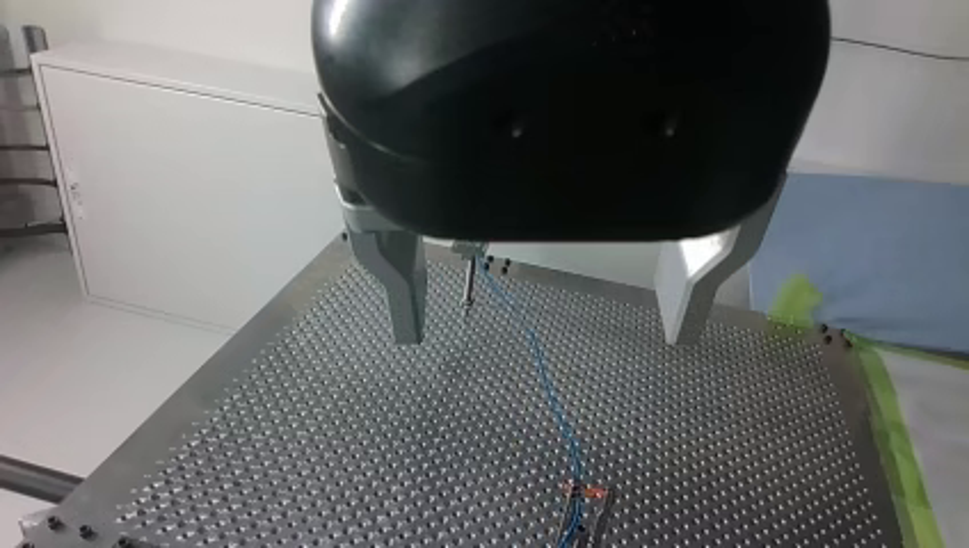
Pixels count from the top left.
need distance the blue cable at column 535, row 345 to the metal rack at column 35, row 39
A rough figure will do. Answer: 184 cm.
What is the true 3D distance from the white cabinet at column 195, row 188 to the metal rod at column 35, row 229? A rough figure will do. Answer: 80 cm.
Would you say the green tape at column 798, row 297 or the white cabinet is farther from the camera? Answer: The white cabinet.
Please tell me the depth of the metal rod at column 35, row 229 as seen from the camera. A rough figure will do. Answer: 219 cm.
